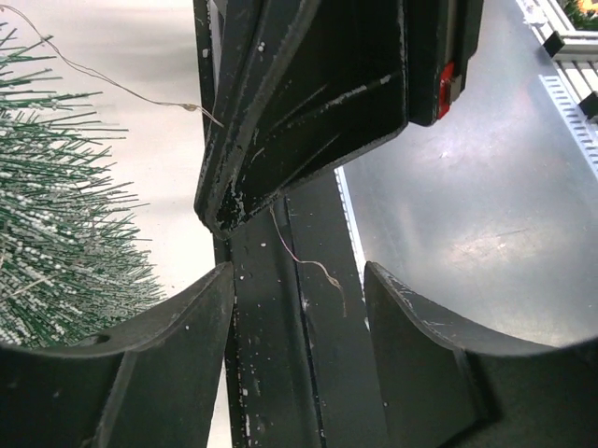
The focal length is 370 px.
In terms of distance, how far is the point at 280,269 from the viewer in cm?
34.3

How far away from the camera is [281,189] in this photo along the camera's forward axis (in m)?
0.129

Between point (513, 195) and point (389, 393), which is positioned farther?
point (513, 195)

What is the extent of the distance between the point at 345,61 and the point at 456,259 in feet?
1.015

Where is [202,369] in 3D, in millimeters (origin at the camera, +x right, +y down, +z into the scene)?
(-28, 40, 102)

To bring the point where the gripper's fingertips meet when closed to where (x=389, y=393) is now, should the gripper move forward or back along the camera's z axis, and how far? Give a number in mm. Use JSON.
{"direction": "back", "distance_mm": 41}

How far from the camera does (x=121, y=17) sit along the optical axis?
45.4cm

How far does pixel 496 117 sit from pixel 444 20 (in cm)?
44.0

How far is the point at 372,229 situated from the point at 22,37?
45.2 centimetres

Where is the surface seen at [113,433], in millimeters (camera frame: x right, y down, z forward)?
(-32, 35, 60)

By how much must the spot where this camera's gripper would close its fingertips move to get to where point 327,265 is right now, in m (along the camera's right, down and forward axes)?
(0.026, 0.019, 0.201)

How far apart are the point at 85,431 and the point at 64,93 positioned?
44.4 centimetres

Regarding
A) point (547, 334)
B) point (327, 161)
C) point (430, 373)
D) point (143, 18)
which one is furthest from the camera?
point (143, 18)

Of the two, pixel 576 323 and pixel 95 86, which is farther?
pixel 95 86

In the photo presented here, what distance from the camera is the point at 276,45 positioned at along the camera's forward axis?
0.098 m

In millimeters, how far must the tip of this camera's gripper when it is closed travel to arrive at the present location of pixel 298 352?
188

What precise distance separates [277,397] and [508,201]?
13.20 inches

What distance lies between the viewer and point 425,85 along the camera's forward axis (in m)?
0.122

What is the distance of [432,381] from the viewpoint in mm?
72

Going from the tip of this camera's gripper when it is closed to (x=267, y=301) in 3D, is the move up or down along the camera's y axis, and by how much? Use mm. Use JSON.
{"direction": "down", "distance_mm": 50}

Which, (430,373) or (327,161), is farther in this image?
(327,161)

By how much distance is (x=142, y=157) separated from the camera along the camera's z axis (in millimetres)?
375

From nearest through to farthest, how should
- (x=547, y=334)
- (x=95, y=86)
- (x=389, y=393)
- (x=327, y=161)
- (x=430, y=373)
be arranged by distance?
(x=430, y=373) < (x=389, y=393) < (x=327, y=161) < (x=547, y=334) < (x=95, y=86)

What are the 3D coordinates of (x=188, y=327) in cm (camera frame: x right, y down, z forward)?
(-2.8, 2.5, 8.9)

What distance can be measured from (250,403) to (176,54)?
1.312ft

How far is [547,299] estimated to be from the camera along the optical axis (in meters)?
0.374

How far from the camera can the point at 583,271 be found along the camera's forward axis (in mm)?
396
